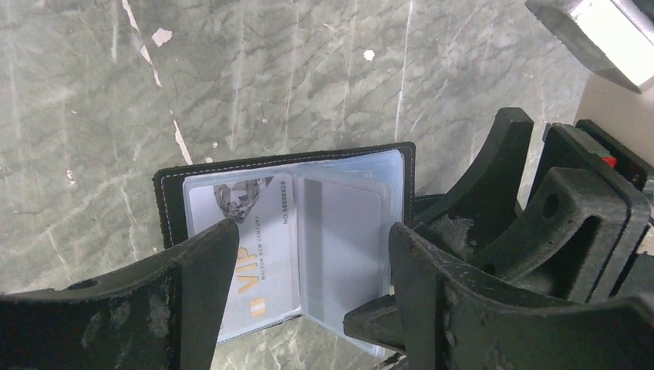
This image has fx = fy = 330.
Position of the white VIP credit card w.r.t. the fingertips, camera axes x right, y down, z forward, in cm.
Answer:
(-3.2, -1.0, 2.5)
